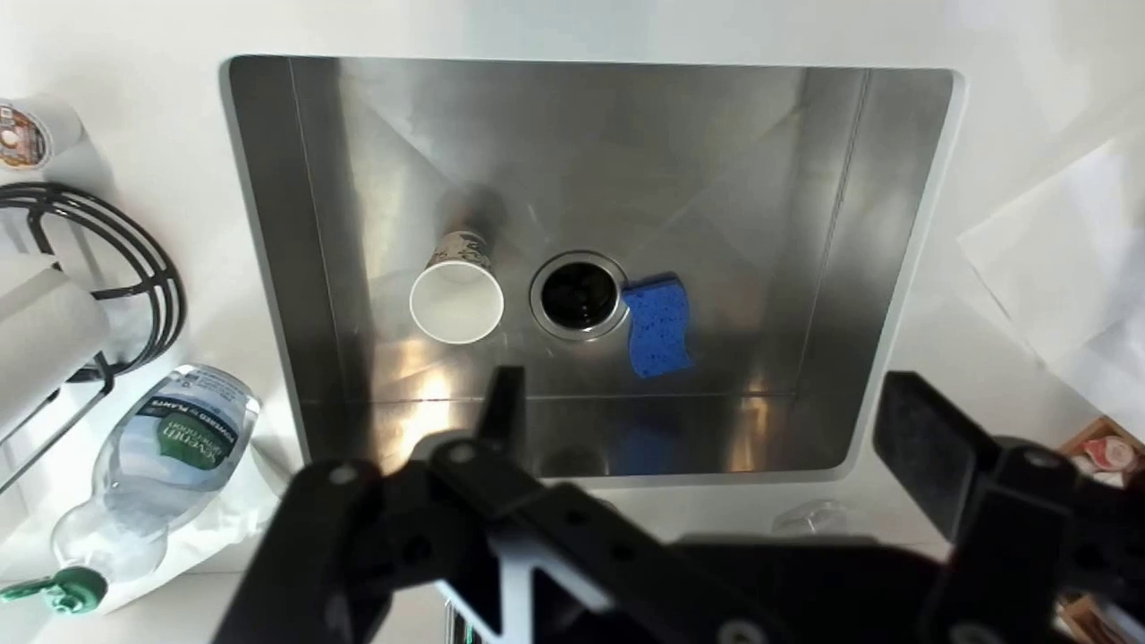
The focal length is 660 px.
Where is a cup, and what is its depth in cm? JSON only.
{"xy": [454, 293], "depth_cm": 62.3}
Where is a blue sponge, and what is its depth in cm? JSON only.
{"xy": [657, 298], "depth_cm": 74.1}
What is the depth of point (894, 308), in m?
0.611
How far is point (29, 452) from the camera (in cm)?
58.5
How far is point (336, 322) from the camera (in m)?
0.749
